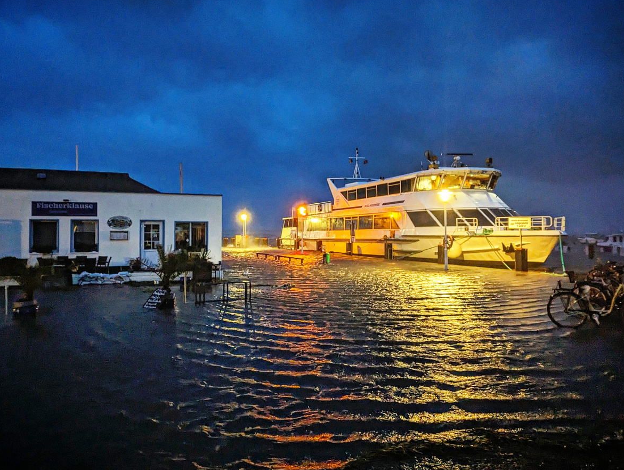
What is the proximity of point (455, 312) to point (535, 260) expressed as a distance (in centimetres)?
1425

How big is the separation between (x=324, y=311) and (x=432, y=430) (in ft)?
18.7

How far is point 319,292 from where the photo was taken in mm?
12842

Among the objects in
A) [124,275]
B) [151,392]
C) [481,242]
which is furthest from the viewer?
[481,242]

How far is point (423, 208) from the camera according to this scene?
25.9 m

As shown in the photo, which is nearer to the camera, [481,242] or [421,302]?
[421,302]

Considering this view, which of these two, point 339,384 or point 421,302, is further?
point 421,302

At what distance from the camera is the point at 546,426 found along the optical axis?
420 cm

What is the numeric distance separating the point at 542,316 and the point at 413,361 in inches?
188

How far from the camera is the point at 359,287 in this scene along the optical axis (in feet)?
45.3

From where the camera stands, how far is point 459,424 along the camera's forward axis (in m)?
4.23

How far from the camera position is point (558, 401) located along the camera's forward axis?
476cm

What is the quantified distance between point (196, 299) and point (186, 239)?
6.56 m

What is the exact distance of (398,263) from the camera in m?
24.0

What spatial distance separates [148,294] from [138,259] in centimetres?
439

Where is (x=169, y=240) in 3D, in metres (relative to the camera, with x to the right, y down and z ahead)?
(-5.59, 0.23, 16.51)

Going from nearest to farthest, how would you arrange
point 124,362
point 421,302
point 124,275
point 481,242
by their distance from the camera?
point 124,362
point 421,302
point 124,275
point 481,242

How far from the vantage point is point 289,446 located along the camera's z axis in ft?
12.4

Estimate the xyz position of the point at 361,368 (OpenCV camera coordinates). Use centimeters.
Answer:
(65, 178, 579)

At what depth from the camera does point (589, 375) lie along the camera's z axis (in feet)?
18.3

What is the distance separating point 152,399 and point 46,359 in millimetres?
2362

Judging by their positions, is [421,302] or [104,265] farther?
[104,265]

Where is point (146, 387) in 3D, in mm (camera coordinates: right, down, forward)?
(-1940, 1782, 4984)
